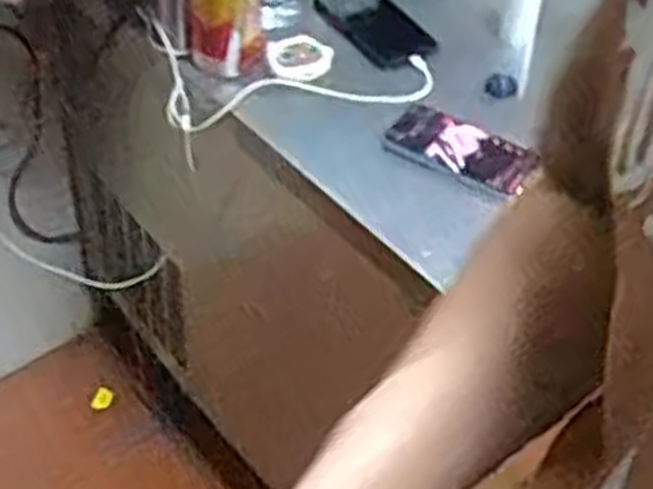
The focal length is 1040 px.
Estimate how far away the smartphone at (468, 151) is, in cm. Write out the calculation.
Edges: (393, 121), (525, 179)
Physical span parallel to the image plane ≈ 13.7 cm
Span in pixels = √((525 − 393)² + (179 − 121)²) = 144 px
Depth = focal length × physical span / span in pixels = 1040 × 13.7 / 144 = 98.9 cm
